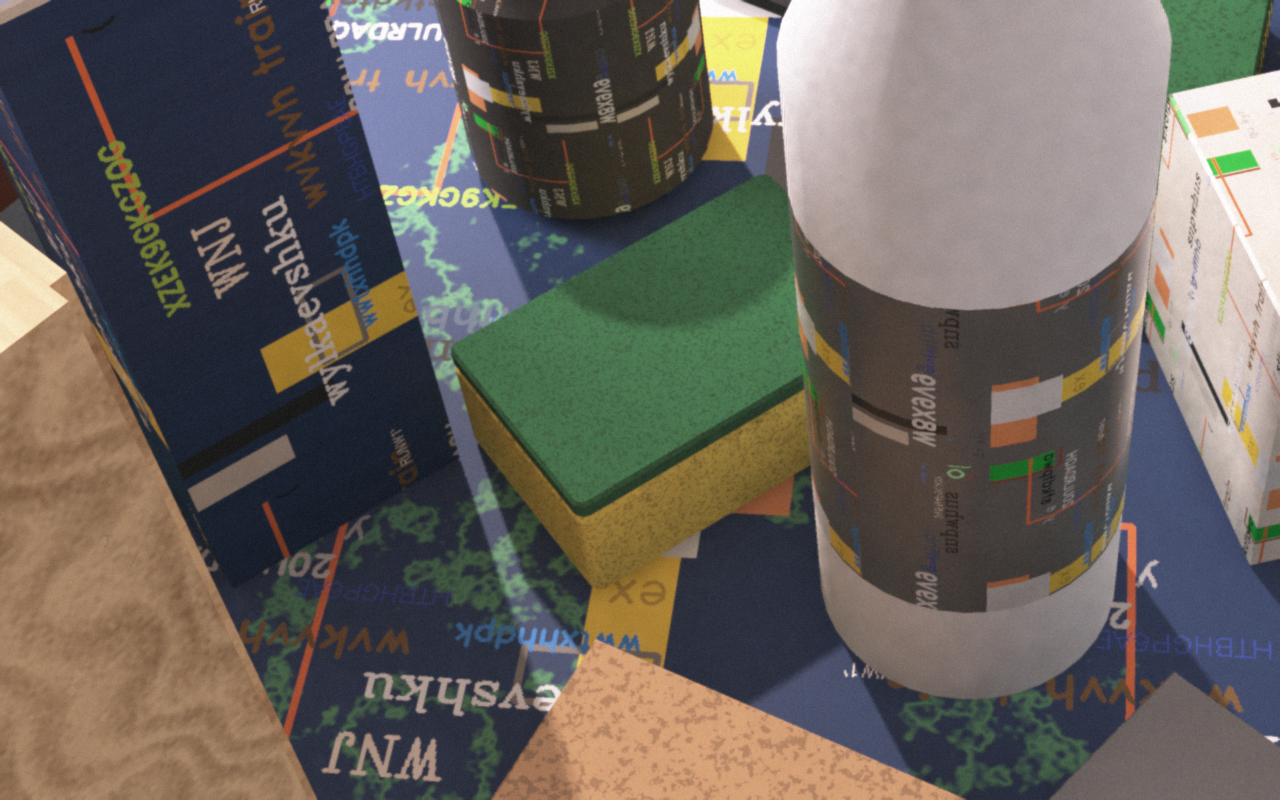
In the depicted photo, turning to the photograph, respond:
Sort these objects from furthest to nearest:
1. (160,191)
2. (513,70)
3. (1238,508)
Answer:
(513,70), (1238,508), (160,191)

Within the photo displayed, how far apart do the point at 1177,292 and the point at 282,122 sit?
23.7 centimetres

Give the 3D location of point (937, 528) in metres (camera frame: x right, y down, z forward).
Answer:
(0.067, 0.029, 0.491)

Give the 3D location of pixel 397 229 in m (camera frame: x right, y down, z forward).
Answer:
(-0.074, -0.052, 0.670)

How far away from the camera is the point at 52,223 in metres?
0.504

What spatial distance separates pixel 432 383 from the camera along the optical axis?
58.4 centimetres

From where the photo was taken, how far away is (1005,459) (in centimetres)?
46.9

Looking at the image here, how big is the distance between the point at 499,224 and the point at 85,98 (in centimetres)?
21.9

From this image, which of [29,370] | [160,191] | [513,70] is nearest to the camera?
[29,370]

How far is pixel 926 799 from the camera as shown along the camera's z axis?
49.2cm

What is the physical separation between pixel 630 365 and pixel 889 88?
18.8 centimetres

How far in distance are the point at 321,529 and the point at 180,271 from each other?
0.370ft

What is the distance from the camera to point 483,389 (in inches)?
22.64

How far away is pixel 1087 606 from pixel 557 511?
0.450 ft

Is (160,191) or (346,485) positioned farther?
(346,485)

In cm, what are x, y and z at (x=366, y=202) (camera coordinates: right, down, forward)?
(-6.6, -4.8, 52.7)

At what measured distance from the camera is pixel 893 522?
1.628 ft

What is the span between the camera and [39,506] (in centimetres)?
33.6

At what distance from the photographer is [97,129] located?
46.8 cm

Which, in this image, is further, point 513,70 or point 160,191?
point 513,70

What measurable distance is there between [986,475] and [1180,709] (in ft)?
0.220

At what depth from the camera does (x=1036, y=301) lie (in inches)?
16.91
